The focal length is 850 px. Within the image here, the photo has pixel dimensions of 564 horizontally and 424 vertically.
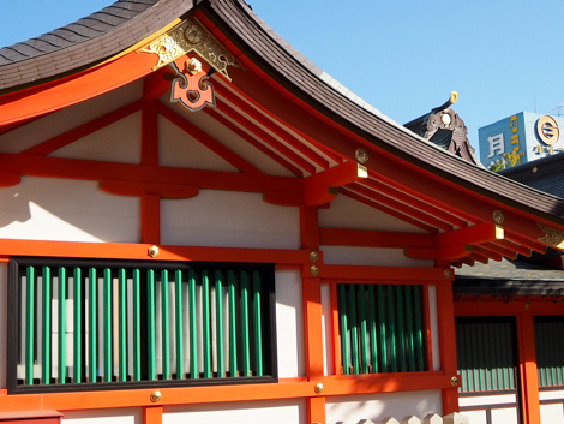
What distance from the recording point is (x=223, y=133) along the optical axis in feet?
30.2

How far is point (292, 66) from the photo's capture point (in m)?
8.22

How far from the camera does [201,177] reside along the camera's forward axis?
905 cm

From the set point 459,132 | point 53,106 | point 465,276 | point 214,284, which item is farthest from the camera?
point 459,132

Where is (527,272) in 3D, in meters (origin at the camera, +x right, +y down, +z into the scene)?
(3.89, 0.95, 13.25)

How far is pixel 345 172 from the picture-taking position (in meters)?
8.80

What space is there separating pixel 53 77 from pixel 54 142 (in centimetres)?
122

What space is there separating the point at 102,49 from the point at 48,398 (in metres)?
3.20

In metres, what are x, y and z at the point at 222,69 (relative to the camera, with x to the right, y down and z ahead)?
(-0.57, -1.37, 8.16)

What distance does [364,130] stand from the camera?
8.47 m

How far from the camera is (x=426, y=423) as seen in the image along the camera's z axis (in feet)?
28.3

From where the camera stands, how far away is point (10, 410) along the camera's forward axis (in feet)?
25.2

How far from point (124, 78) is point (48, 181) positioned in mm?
1357

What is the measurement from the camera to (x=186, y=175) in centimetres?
897

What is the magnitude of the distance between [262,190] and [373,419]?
2.92m

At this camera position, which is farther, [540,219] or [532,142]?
[532,142]

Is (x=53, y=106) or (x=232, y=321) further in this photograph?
(x=232, y=321)

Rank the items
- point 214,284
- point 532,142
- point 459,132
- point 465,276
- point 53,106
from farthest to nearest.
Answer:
point 532,142, point 459,132, point 465,276, point 214,284, point 53,106

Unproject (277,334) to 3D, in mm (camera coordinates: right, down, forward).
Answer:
(-42, 1330, 9213)

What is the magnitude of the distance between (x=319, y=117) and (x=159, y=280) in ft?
7.65

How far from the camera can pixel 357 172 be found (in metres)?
8.65

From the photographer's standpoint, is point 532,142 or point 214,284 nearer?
point 214,284

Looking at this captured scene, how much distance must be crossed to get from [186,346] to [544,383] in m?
7.69
